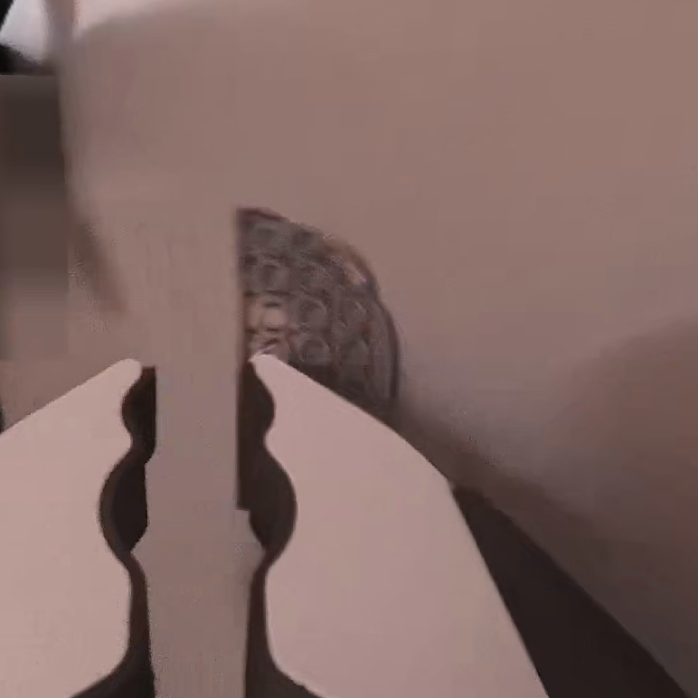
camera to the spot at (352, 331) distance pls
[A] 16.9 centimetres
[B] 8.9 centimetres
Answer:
A
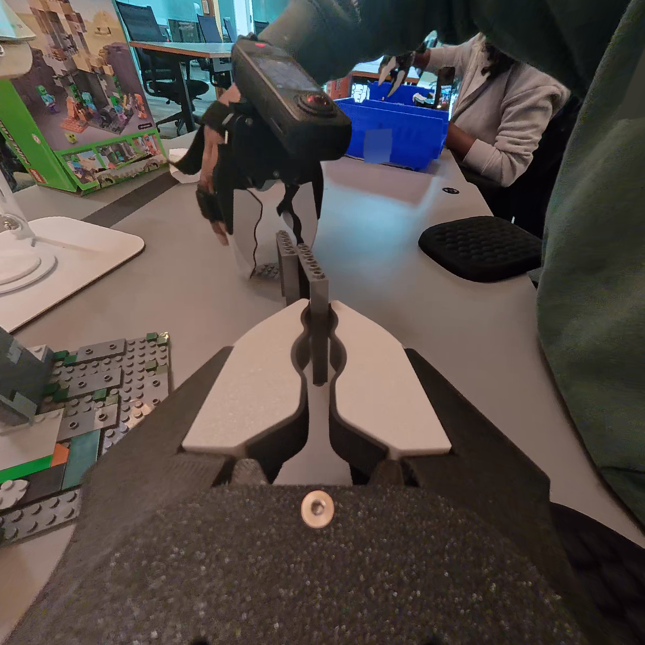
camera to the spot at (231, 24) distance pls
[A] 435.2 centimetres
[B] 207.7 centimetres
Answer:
A
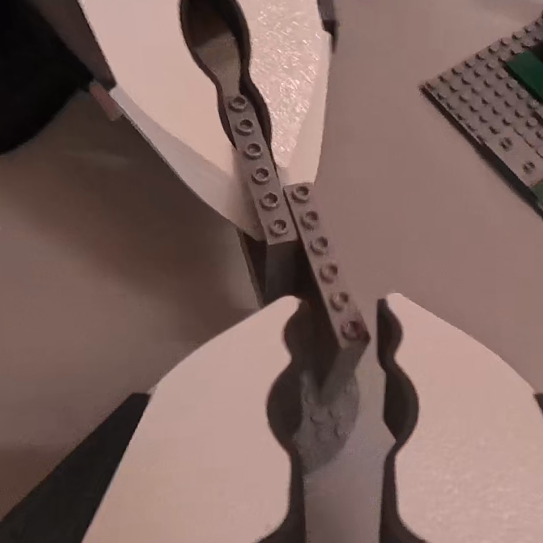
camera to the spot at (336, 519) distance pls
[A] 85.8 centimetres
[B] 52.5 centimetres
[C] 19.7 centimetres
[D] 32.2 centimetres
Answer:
C
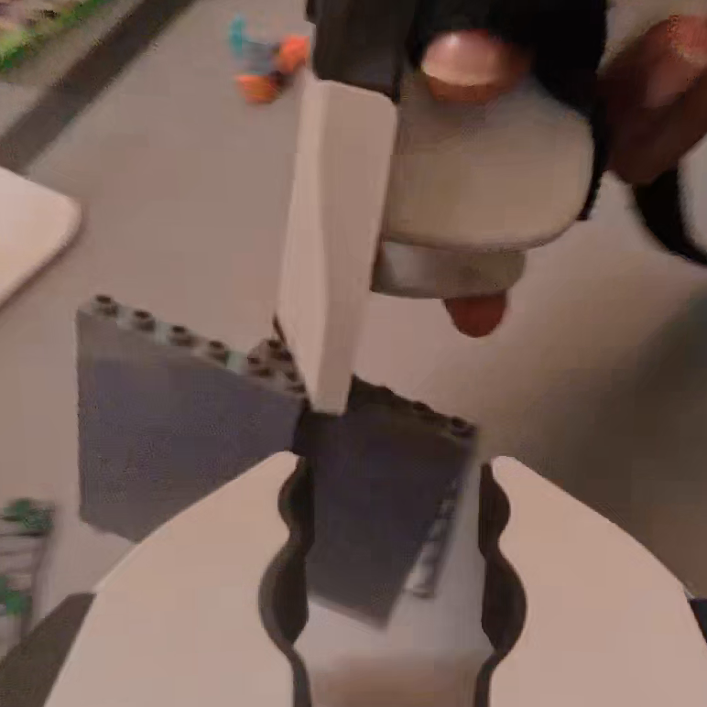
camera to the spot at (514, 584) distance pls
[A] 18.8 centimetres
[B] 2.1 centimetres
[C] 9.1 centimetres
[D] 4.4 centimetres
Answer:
C
